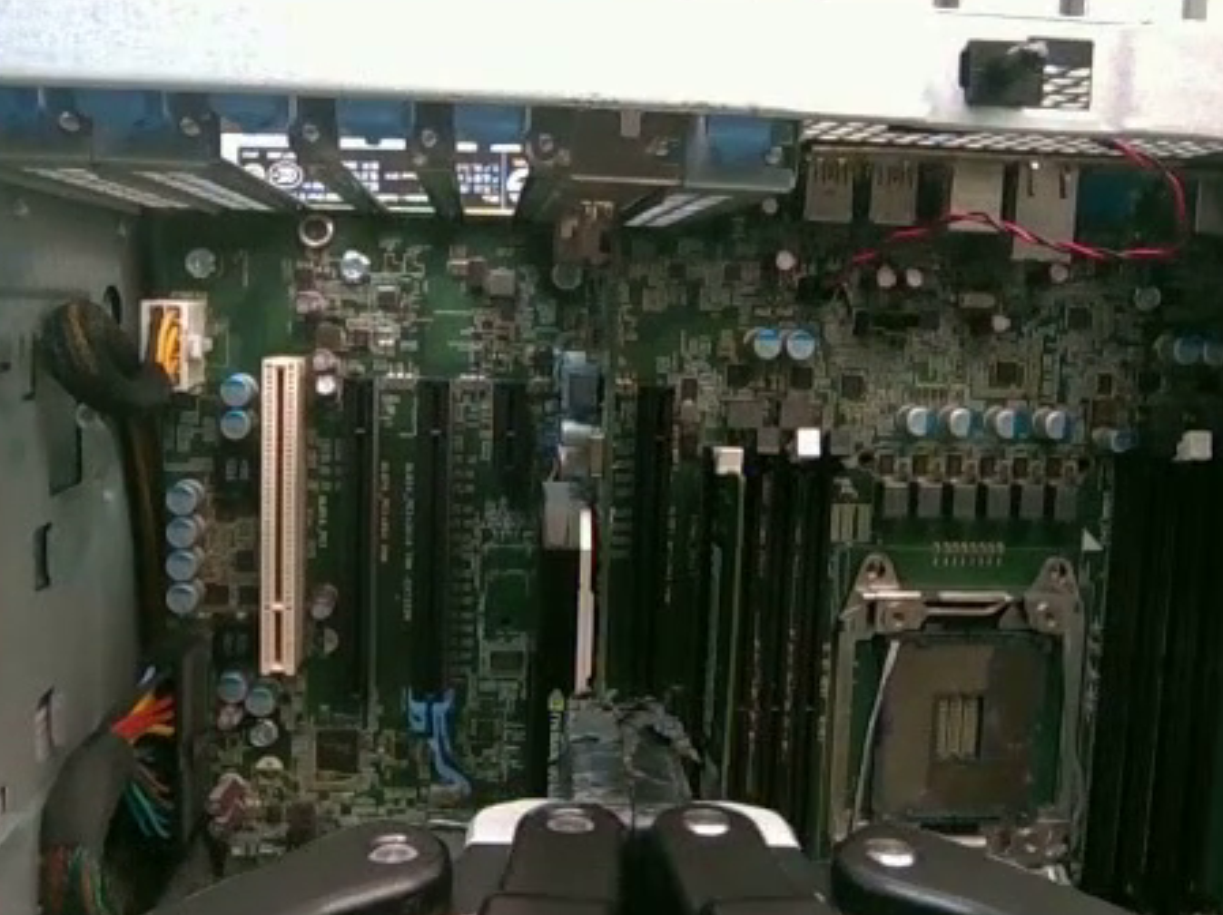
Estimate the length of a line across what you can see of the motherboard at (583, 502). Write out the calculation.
Actual size: about 27.4 cm
Edges: (168, 506), (1113, 499)
Apparent size = sqrt((1113 - 168)^2 + (506 - 499)^2) = 945 px
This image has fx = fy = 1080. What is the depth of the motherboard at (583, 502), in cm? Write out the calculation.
Distance from the camera = focal length * actual size / apparent size = 1080 * 27.4 / 945 = 31.3 cm
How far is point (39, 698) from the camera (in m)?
0.239
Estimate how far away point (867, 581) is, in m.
0.315
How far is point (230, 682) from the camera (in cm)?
29.6
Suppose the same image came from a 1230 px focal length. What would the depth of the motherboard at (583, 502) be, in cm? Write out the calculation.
Distance from the camera = focal length * actual size / apparent size = 1230 * 27.4 / 945 = 35.7 cm
